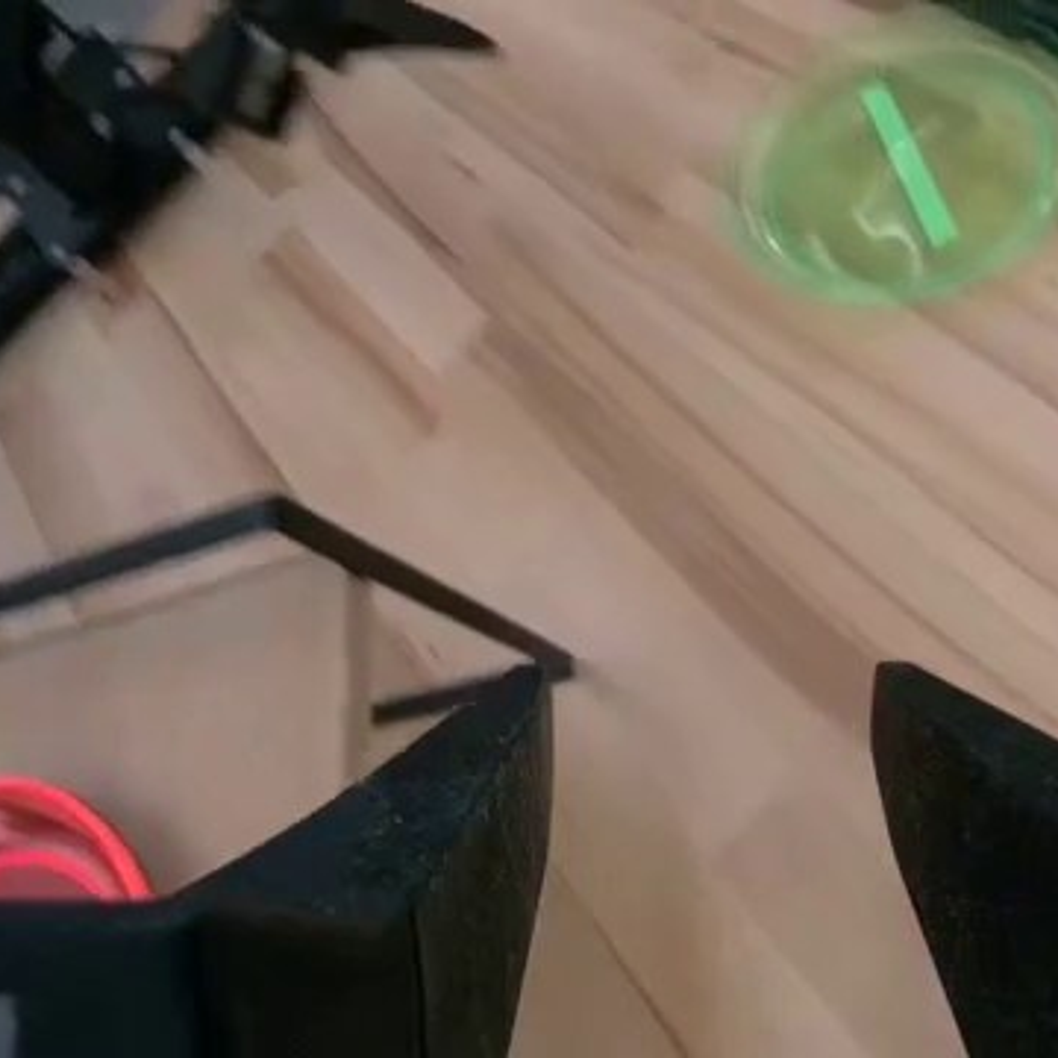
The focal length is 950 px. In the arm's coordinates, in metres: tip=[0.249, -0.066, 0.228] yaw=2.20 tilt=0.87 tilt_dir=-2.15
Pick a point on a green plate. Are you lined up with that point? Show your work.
Green plate: at (912, 174)
Going straight down, the gripper lands at: (950, 882)
Error right in the image: about 0.024 m (measured parallel to the ground, though from here the point appears left of the landing spot)
Error up in the image: about 0.297 m
Image right, in the arm's axes = (cos(yaw), sin(yaw)) = (cos(2.20), sin(2.20)) = (-0.589, 0.808)
Image up, in the arm's axes = (-sin(yaw), cos(yaw)) = (-0.808, -0.589)
Move = error right * image right + error up * image up = 0.024 * (-0.589, 0.808) + 0.297 * (-0.808, -0.589) = (-0.254, -0.156) m
Goal = tip + move = (0.249, -0.066) + (-0.254, -0.156) = (-0.005, -0.222) m
Length of the move = sqrt((-0.254)^2 + (-0.156)^2) = 0.298 m
Lined up (within 0.02 m)? 0.298 >= 0.02, so no
